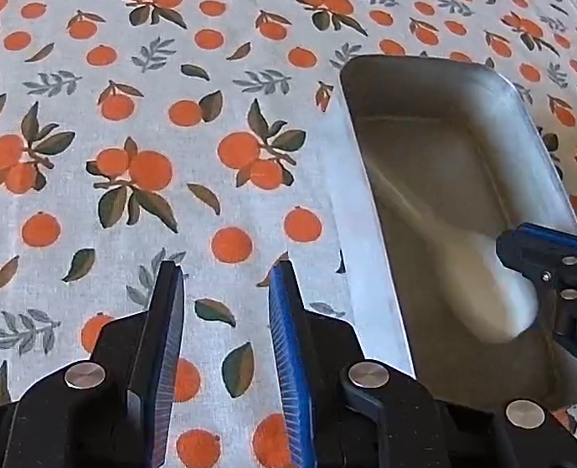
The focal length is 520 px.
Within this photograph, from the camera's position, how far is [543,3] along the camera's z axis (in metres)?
0.478

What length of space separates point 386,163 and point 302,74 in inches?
3.49

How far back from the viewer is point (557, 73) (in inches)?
16.25

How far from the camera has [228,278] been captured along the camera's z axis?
0.853 feet

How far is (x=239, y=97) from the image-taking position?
12.67 inches

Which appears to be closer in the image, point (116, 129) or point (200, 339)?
point (200, 339)

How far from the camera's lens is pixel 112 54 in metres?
0.321

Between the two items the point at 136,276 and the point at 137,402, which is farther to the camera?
the point at 136,276

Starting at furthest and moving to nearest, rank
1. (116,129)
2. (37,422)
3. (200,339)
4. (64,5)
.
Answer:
(64,5) → (116,129) → (200,339) → (37,422)

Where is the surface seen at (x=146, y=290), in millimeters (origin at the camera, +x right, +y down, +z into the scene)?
(-70, 29, 248)

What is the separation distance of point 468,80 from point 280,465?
25.1 cm

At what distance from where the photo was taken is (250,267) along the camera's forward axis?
0.873 feet

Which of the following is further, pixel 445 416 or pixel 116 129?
pixel 116 129

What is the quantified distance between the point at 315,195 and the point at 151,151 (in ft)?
0.324

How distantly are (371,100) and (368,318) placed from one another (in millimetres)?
145

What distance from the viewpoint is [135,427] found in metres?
0.074

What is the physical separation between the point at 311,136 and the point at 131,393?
25.8 centimetres

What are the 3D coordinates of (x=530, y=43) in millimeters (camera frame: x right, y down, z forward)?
(235, -168, 426)

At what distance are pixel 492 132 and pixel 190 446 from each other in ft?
0.869

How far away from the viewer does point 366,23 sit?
38.9cm

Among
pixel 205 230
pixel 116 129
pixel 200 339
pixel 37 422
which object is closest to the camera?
pixel 37 422

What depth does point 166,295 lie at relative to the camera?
106 millimetres

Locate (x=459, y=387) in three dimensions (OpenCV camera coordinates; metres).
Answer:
(0.090, 0.082, 0.253)
